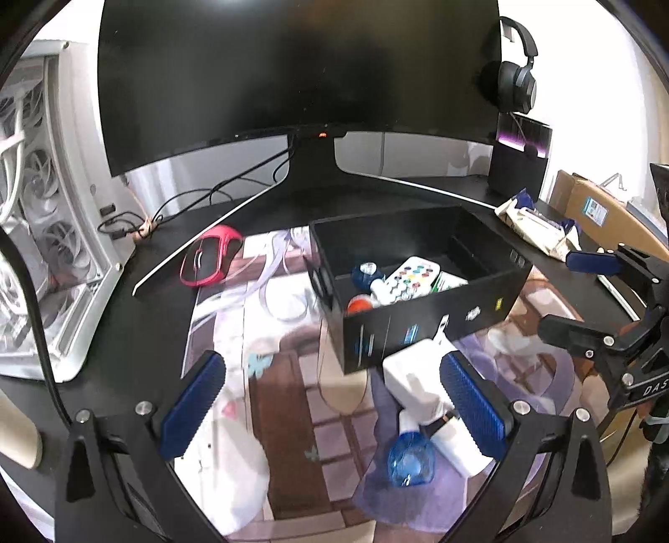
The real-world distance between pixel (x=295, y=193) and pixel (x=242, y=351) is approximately 344 millimeters.
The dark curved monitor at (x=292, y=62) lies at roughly 219 millimeters from the camera.
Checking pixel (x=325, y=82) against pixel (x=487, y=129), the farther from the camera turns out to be pixel (x=487, y=129).
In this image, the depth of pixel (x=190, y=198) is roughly 485 millimeters.
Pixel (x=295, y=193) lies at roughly 469 millimeters from the camera.
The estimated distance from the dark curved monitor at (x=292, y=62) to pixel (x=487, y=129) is 322 millimeters.
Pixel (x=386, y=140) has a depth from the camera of 483 millimeters.
